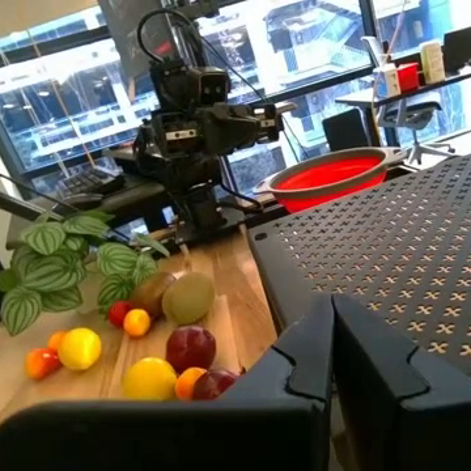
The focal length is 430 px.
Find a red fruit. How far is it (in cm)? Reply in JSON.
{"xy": [190, 346], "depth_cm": 40.8}
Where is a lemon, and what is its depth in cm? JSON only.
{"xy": [149, 380], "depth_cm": 37.5}
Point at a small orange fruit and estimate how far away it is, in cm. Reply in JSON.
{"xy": [138, 321], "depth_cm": 52.0}
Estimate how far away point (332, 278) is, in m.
0.227
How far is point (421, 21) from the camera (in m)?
3.604
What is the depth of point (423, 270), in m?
0.210
